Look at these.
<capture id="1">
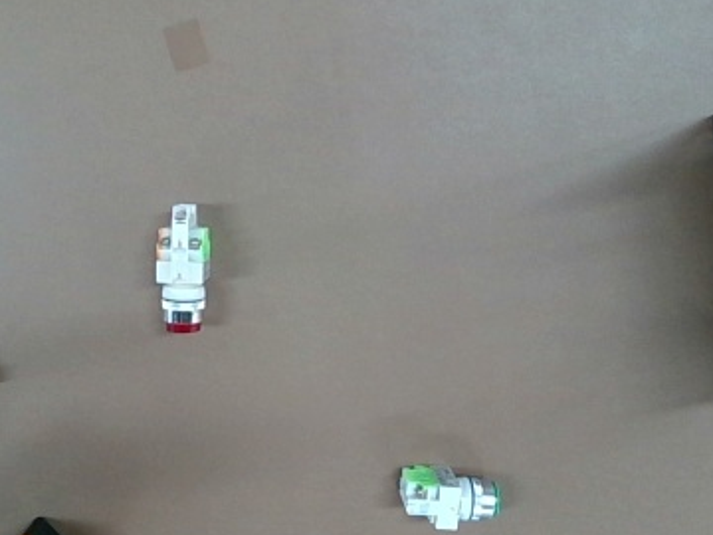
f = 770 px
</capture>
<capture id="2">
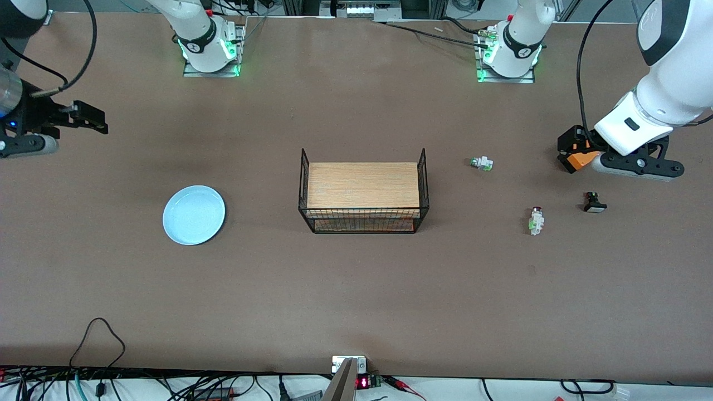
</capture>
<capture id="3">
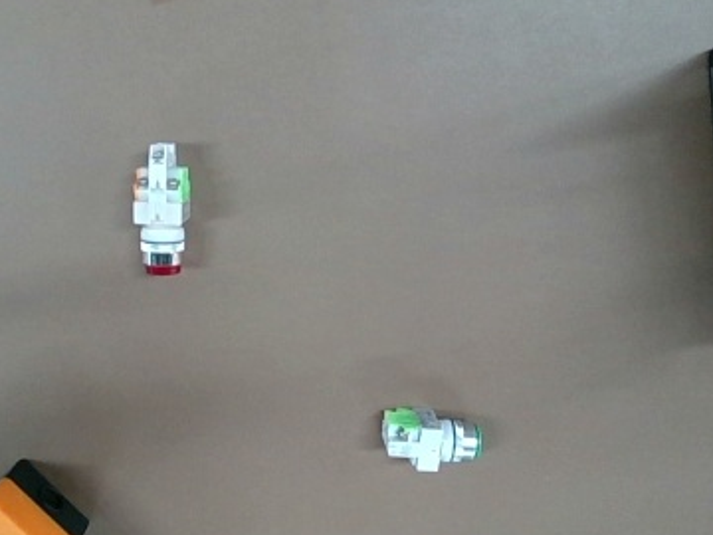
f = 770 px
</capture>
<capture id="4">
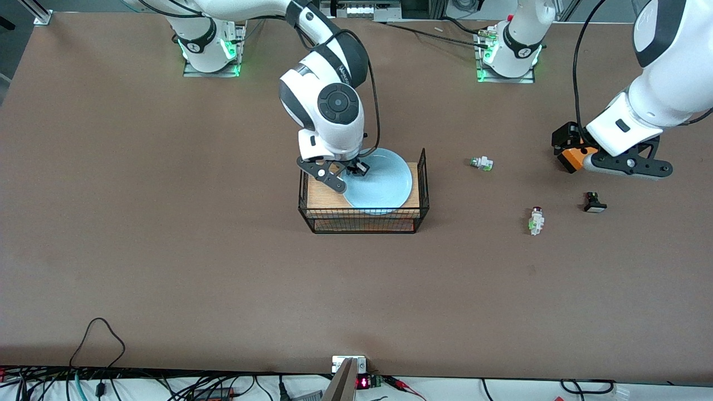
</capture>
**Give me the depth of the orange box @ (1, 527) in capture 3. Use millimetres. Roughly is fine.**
466

